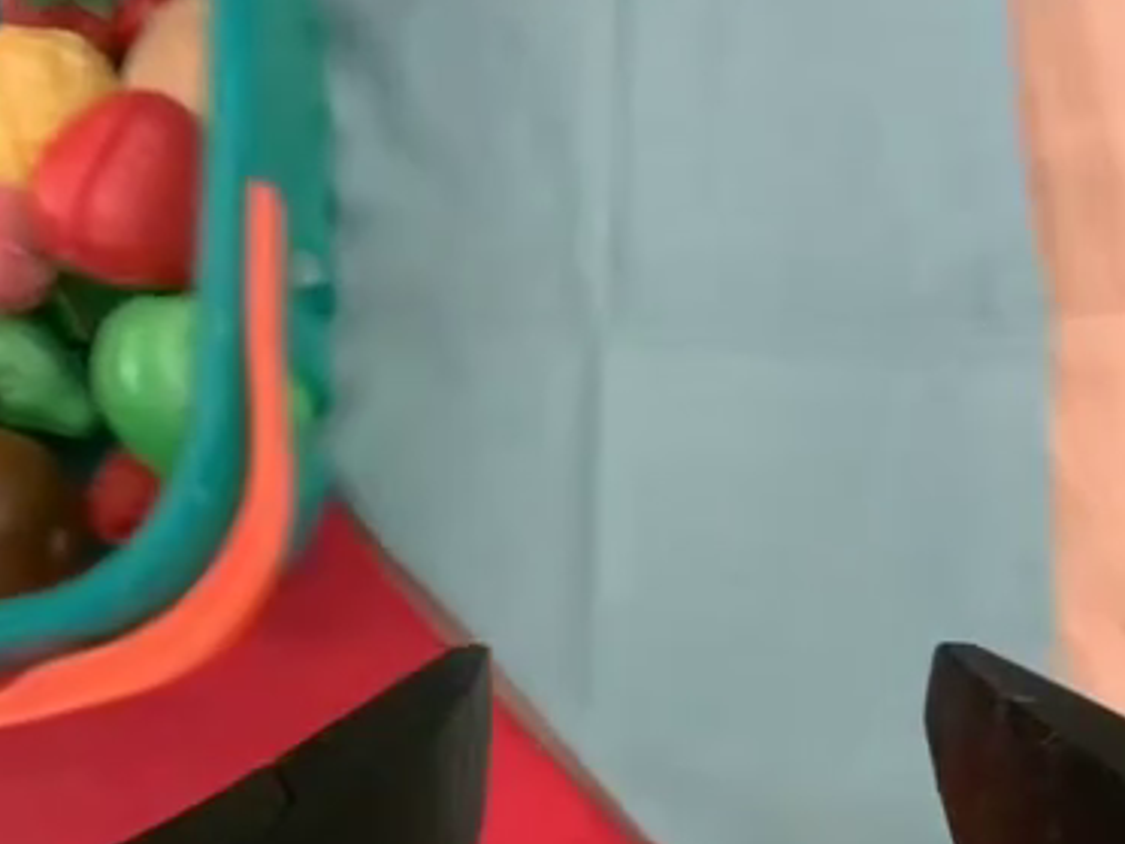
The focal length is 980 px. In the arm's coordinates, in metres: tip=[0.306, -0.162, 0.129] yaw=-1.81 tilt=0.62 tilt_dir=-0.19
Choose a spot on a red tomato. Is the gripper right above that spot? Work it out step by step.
Red tomato: at (116, 179)
Spot straight below the gripper: (662, 751)
Gap right in the image: about -0.120 m
Gap up in the image: about 0.119 m
Image right, in the arm's axes = (cos(yaw), sin(yaw)) = (cos(-1.81), sin(-1.81)) = (-0.237, -0.972)
Image up, in the arm's axes = (-sin(yaw), cos(yaw)) = (0.972, -0.237)
Move = gap right * image right + gap up * image up = -0.120 * (-0.237, -0.972) + 0.119 * (0.972, -0.237) = (0.144, 0.088) m
New position = tip + move = (0.306, -0.162) + (0.144, 0.088) = (0.450, -0.074) m
Length of the move = sqrt(0.144^2 + 0.088^2) = 0.169 m
Lined up (within 0.02 m)? 0.169 >= 0.02, so no
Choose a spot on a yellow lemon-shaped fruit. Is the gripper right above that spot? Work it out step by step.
Yellow lemon-shaped fruit: at (22, 80)
Spot straight below the gripper: (662, 751)
Gap right in the image: about -0.156 m
Gap up in the image: about 0.158 m
Image right, in the arm's axes = (cos(yaw), sin(yaw)) = (cos(-1.81), sin(-1.81)) = (-0.237, -0.972)
Image up, in the arm's axes = (-sin(yaw), cos(yaw)) = (0.972, -0.237)
Move = gap right * image right + gap up * image up = -0.156 * (-0.237, -0.972) + 0.158 * (0.972, -0.237) = (0.191, 0.114) m
New position = tip + move = (0.306, -0.162) + (0.191, 0.114) = (0.497, -0.048) m
Length of the move = sqrt(0.191^2 + 0.114^2) = 0.222 m
Lined up (within 0.02 m)? 0.222 >= 0.02, so no
